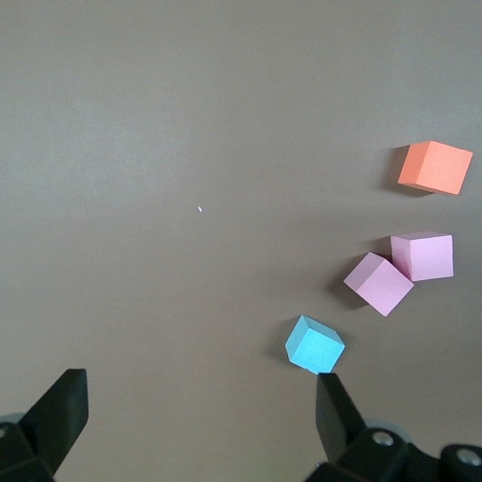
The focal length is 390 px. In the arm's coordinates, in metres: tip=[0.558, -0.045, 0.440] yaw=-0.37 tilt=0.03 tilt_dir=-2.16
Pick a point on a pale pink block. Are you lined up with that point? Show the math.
Pale pink block: at (377, 280)
Going straight down, the gripper lands at: (222, 250)
Error right in the image ≈ 0.219 m
Error up in the image ≈ -0.040 m
Image right, in the arm's axes = (cos(yaw), sin(yaw)) = (cos(-0.37), sin(-0.37)) = (0.932, -0.362)
Image up, in the arm's axes = (-sin(yaw), cos(yaw)) = (0.362, 0.932)
Move = error right · image right + error up · image up = 0.219 · (0.932, -0.362) + (-0.040) · (0.362, 0.932) = (0.190, -0.117) m
Target = tip + move = (0.558, -0.045) + (0.190, -0.117) = (0.748, -0.162) m
Length of the move = √(0.190² + (-0.117)²) = 0.223 m
Lined up (within 0.02 m)? 0.223 ≥ 0.02, so no
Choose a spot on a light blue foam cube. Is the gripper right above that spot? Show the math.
Light blue foam cube: at (314, 345)
Going straight down, the gripper lands at: (222, 250)
Error right in the image ≈ 0.132 m
Error up in the image ≈ -0.135 m
Image right, in the arm's axes = (cos(yaw), sin(yaw)) = (cos(-0.37), sin(-0.37)) = (0.932, -0.362)
Image up, in the arm's axes = (-sin(yaw), cos(yaw)) = (0.362, 0.932)
Move = error right · image right + error up · image up = 0.132 · (0.932, -0.362) + (-0.135) · (0.362, 0.932) = (0.074, -0.174) m
Target = tip + move = (0.558, -0.045) + (0.074, -0.174) = (0.632, -0.219) m
Length of the move = √(0.074² + (-0.174)²) = 0.189 m
Lined up (within 0.02 m)? 0.189 ≥ 0.02, so no
